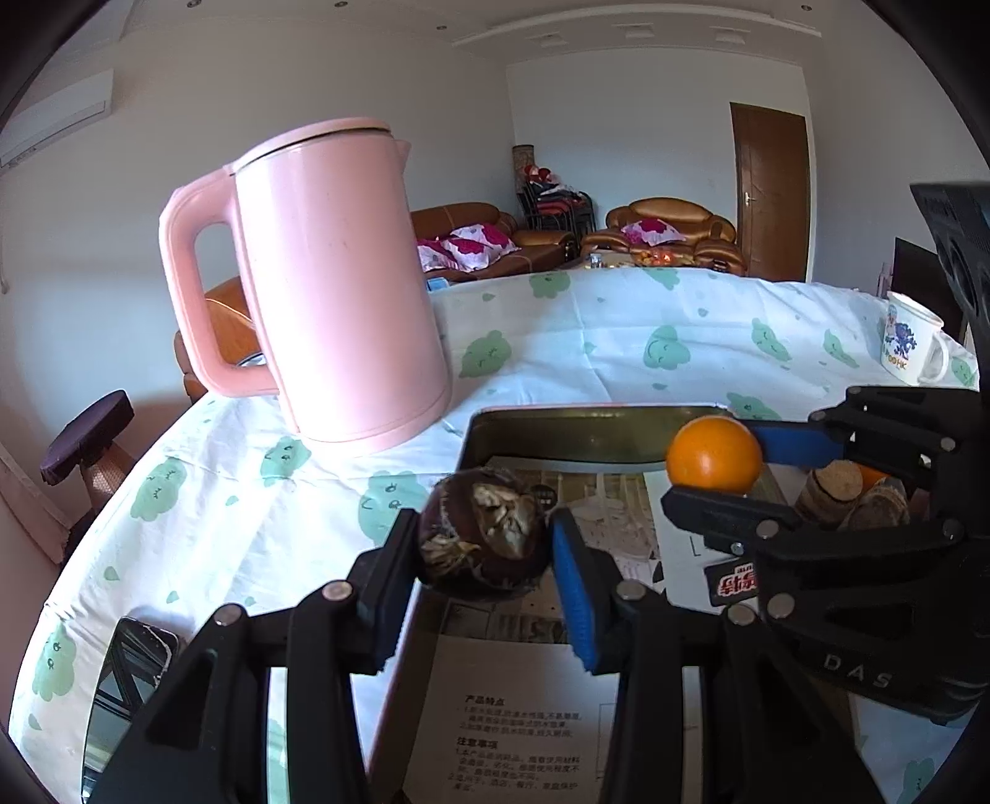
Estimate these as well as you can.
(1) Moving a pointer rightward across the image, is the pink kettle reached after the brown bulb?
Solution: No.
(2) Taking image rows numbered from the top, is the row of the brown bulb minus the row of the pink kettle positive or negative?
Solution: Positive.
(3) Scanning the picture left to right like English text, which would you reach first, the brown bulb or the pink kettle?
Solution: The pink kettle.
(4) If objects were handed over in order from the top of the image to the bottom, which of the brown bulb or the pink kettle would be handed over first?
Solution: The pink kettle.
